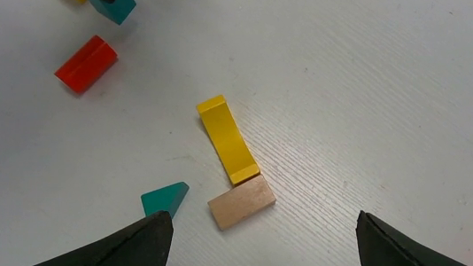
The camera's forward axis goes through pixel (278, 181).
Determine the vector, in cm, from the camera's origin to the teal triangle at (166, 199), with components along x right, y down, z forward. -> (-8.8, 1.4, 27.4)
